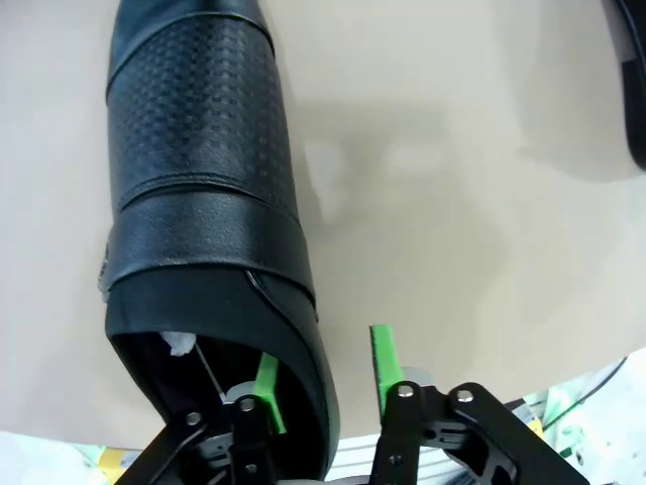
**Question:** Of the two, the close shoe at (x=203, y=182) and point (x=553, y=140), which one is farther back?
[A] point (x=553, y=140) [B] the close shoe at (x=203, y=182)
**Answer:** A

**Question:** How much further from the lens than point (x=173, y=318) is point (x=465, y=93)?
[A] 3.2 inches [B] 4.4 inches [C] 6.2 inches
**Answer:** A

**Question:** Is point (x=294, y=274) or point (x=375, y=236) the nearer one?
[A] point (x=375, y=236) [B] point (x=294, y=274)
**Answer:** B

